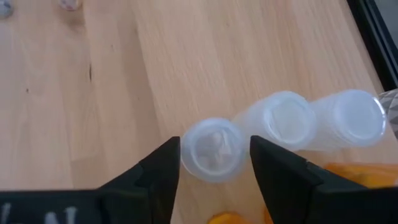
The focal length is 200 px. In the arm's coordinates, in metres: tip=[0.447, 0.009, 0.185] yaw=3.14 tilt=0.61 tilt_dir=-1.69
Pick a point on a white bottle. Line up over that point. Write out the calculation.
White bottle: pixel (214, 149)
Going straight down, the gripper lands at: (213, 148)
Error right in the image ≈ 0.001 m
Error up in the image ≈ 0.000 m
Image right, in the arm's axes = (cos(yaw), sin(yaw)) = (cos(3.14), sin(3.14)) = (-1.000, 0.002)
Image up, in the arm's axes = (-sin(yaw), cos(yaw)) = (-0.002, -1.000)
Move = error right · image right + error up · image up = 0.001 · (-1.000, 0.002) + 0.000 · (-0.002, -1.000) = (-0.001, 0.000) m
Goal = tip + move = (0.447, 0.009) + (-0.001, 0.000) = (0.446, 0.009) m
Distance to move = √((-0.001)² + 0.000²) = 0.001 m
Lined up before moving (within 0.02 m)? 0.001 < 0.02, so yes
